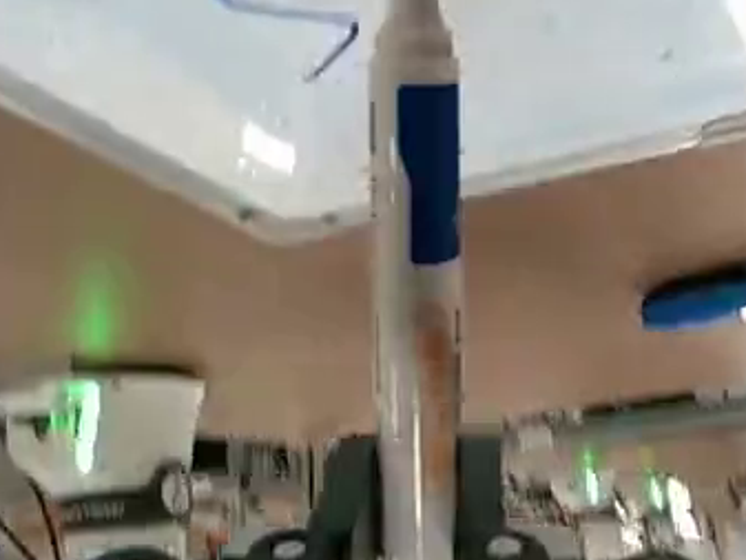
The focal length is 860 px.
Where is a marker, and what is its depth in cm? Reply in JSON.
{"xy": [417, 299], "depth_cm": 13.3}
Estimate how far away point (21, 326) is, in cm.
66.8
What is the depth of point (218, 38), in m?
0.323
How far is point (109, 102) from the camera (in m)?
0.358
